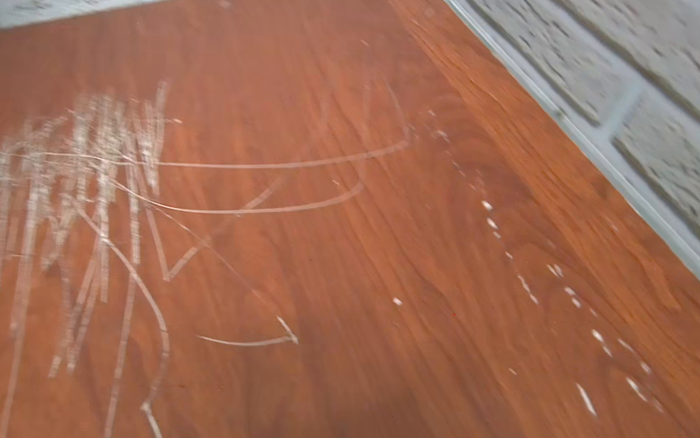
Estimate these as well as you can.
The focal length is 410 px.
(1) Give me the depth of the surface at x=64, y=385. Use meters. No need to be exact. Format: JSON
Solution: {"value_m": 0.15}
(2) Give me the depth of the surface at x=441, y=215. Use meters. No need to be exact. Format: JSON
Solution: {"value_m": 0.23}
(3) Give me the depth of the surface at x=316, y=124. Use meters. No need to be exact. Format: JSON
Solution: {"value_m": 0.27}
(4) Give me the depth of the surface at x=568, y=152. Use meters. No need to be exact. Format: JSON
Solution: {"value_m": 0.27}
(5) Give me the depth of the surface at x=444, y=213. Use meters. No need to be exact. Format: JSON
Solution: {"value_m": 0.23}
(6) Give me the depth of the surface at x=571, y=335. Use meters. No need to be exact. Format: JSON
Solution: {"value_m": 0.19}
